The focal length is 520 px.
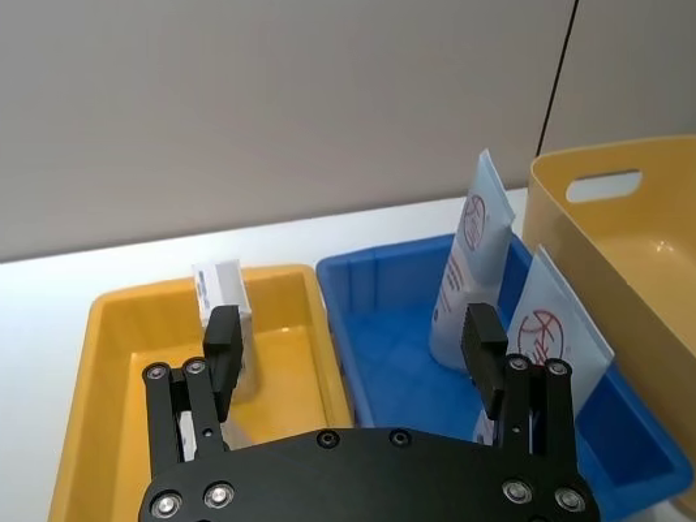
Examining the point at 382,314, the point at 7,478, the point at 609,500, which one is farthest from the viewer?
the point at 382,314

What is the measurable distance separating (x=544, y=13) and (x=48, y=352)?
21.45 inches

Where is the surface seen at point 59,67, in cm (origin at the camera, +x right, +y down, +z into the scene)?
(-22.4, -15.1, 38.9)

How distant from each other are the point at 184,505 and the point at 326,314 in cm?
29.9

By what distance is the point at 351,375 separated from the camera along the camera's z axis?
13.81 inches

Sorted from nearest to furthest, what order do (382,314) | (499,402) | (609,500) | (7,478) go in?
(499,402)
(609,500)
(7,478)
(382,314)

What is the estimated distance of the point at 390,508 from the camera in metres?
0.10

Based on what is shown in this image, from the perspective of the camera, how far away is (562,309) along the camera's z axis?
0.25m

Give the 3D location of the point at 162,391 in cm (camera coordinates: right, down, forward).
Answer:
(-5.4, 3.8, 14.6)

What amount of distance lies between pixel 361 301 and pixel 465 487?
36.7cm

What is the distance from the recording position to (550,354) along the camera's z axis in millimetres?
265

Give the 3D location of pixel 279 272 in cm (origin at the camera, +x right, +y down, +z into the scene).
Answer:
(-5.8, 1.0, 43.1)

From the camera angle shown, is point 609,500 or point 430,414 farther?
point 430,414

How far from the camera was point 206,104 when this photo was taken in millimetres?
444

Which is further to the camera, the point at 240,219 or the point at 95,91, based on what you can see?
the point at 240,219

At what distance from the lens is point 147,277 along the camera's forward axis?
0.52m

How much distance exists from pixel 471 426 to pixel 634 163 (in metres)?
0.28

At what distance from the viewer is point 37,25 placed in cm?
36.6

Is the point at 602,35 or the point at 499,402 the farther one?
the point at 602,35

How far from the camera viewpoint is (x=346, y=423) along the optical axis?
32.2cm

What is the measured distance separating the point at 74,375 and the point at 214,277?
17.7cm

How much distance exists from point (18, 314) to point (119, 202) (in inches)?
5.76

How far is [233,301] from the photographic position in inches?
13.99
